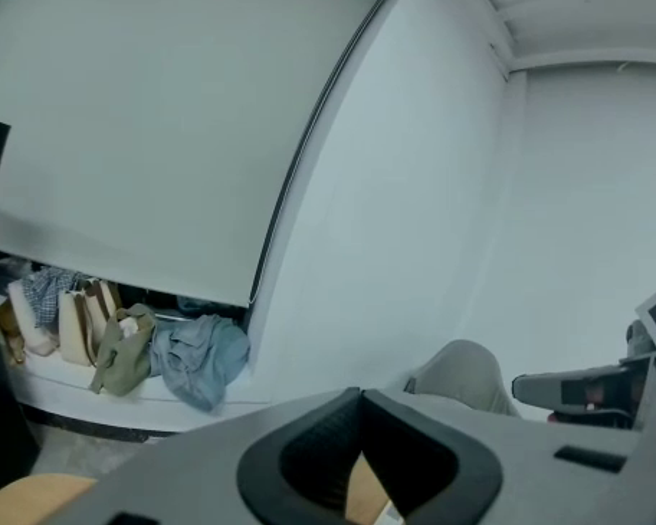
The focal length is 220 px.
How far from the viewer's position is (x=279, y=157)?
847 millimetres

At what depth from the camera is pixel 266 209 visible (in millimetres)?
871

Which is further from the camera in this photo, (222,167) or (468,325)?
(468,325)

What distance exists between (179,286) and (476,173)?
1.613 metres

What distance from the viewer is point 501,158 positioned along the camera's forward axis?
3.675ft

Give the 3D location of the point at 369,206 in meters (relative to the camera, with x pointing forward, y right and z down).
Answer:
(0.832, 0.156, -0.222)

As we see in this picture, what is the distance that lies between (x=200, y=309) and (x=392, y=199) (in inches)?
40.80

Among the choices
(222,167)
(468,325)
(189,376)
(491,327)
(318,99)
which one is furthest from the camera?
(468,325)

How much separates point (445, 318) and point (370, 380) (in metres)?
0.627

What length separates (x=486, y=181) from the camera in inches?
45.25

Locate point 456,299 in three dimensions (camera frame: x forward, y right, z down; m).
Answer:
(1.189, 0.797, 0.225)

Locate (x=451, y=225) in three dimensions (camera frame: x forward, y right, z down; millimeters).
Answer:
(1064, 661, -217)

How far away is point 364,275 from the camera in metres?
0.892

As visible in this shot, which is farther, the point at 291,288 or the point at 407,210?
the point at 407,210

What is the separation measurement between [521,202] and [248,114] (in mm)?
1481

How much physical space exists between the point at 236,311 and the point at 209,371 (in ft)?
1.174

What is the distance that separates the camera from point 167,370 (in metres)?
0.627

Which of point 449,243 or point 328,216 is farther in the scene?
point 449,243

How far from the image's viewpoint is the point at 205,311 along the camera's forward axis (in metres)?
1.014

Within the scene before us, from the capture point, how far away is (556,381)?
0.087 metres

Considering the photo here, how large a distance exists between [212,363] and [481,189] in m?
1.647

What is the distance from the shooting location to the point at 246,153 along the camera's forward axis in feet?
2.597

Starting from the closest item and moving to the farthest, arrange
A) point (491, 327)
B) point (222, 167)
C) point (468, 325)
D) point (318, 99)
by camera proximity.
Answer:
point (222, 167) → point (318, 99) → point (491, 327) → point (468, 325)
